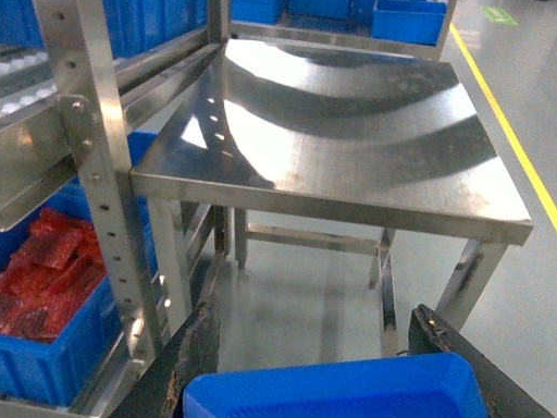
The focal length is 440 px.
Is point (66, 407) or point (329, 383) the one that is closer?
point (329, 383)

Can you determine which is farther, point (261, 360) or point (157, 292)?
point (261, 360)

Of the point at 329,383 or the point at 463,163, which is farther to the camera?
the point at 463,163

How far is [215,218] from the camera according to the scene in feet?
4.74

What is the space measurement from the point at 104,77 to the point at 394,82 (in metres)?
0.64

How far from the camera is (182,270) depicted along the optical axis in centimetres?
74.3

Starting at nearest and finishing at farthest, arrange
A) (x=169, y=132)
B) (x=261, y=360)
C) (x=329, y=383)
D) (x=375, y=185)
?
(x=329, y=383)
(x=375, y=185)
(x=169, y=132)
(x=261, y=360)

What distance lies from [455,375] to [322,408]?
25 mm

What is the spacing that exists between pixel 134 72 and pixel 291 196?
336 mm

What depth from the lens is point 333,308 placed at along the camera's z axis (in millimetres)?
1444

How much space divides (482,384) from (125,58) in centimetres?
88.9

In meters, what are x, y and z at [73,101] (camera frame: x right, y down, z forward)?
(-0.232, -0.122, 0.503)

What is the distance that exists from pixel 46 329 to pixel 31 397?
12.3 centimetres

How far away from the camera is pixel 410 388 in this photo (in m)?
0.06

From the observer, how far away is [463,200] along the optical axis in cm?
60.3

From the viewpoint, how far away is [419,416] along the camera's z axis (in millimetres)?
62

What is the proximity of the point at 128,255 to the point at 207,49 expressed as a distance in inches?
22.24

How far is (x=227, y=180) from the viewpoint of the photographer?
0.60 metres

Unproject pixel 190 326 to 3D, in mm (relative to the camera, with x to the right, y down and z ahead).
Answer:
(-17, 22, 82)

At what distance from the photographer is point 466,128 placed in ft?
2.59

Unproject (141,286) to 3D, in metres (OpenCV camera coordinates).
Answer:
(-0.224, 0.128, 0.718)

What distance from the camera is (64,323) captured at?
32.91 inches

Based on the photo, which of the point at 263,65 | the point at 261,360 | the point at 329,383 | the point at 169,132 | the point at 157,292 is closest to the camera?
the point at 329,383
